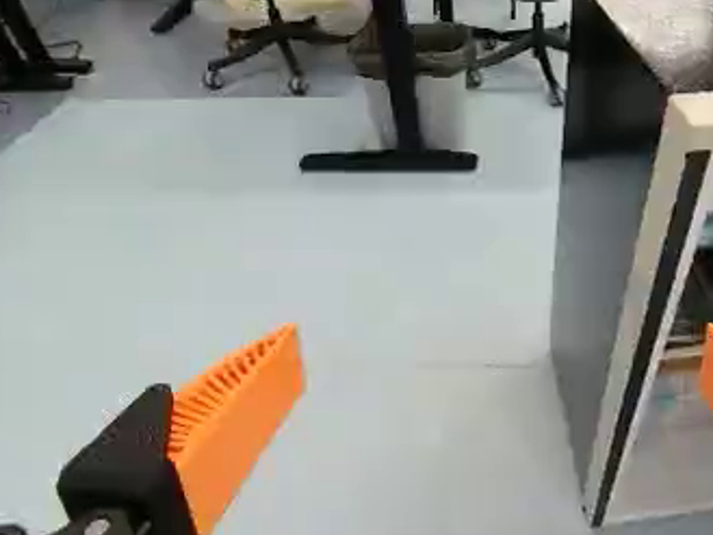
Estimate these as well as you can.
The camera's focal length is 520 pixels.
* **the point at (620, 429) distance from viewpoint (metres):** 0.63
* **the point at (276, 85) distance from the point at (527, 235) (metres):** 1.42
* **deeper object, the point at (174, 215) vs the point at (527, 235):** point at (174, 215)
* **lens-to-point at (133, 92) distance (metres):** 2.49
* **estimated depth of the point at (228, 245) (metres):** 1.61
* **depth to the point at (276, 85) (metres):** 2.32
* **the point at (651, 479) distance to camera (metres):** 0.85
